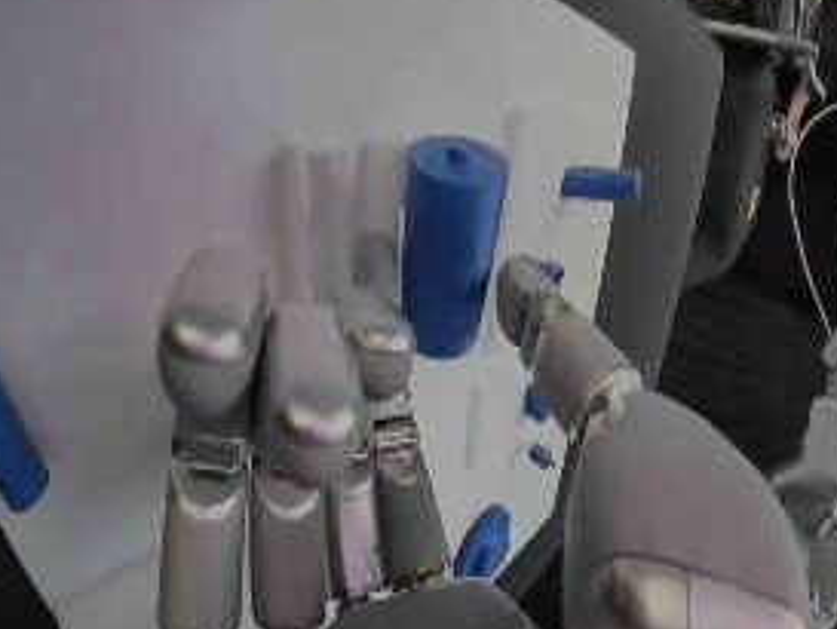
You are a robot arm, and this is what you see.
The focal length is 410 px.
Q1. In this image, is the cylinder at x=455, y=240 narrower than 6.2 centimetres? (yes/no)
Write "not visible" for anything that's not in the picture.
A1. yes

